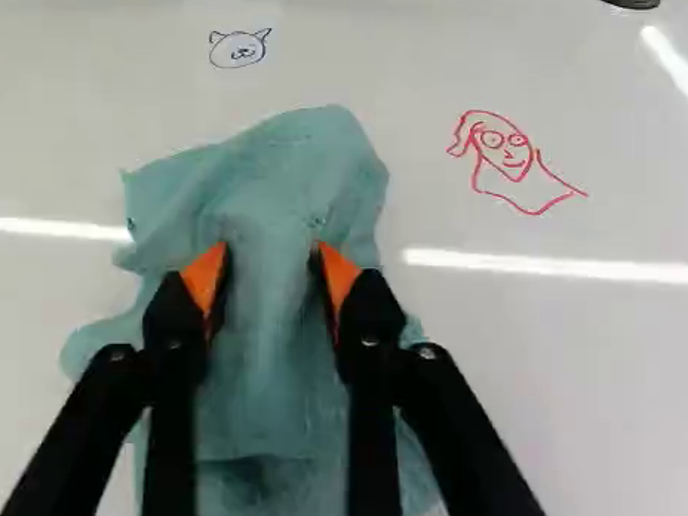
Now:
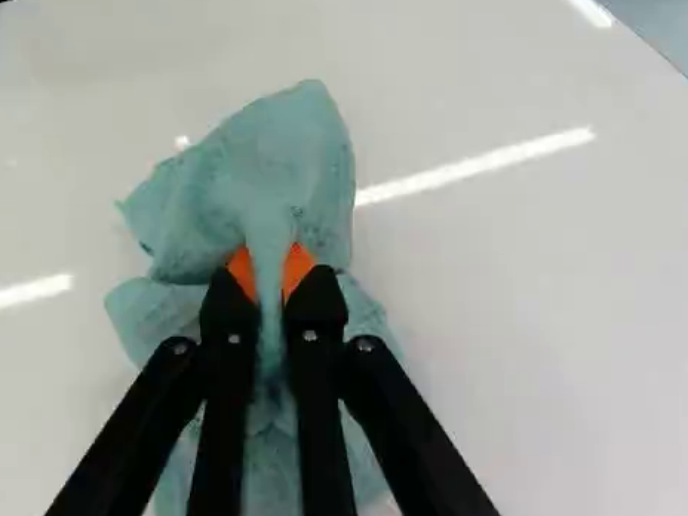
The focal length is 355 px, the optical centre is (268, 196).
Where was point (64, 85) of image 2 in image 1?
[347, 14]
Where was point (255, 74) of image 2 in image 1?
[523, 45]
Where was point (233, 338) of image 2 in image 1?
moved
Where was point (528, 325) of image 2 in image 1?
out of view
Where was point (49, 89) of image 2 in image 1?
[334, 14]
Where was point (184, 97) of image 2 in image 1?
[456, 46]
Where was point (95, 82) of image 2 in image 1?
[374, 18]
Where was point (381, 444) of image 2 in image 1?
on the gripper
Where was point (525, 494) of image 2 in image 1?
out of view
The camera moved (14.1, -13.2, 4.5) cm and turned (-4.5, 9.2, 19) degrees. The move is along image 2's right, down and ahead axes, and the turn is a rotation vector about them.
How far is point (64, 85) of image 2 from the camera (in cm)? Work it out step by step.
Match in image 1: (347, 14)
Lens distortion: small
With the camera's turn undone = (347, 14) rotated by (4.5, -9.2, -19) degrees = (222, -28)
Disparity in x = 222 - 64 = 158 px
Pixels from centre = 222 - 268 = -46 px
Depth = (focal length · move right - pixels from centre · move ahead) / disparity = (355 · 14.1 - (-46) · 4.5) / 158 = (5005.5 - (-207)) / 158 = 5212.5 / 158 = 33.0 cm
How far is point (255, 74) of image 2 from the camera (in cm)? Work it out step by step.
Match in image 1: (523, 45)
Lens distortion: small
With the camera's turn undone = (523, 45) rotated by (4.5, -9.2, -19) degrees = (392, -38)
Disparity in x = 392 - 255 = 137 px
Pixels from centre = 392 - 268 = 124 px
Depth = (focal length · move right - pixels from centre · move ahead) / disparity = (355 · 14.1 - 124 · 4.5) / 137 = (5005.5 - 558) / 137 = 4447.5 / 137 = 32.5 cm
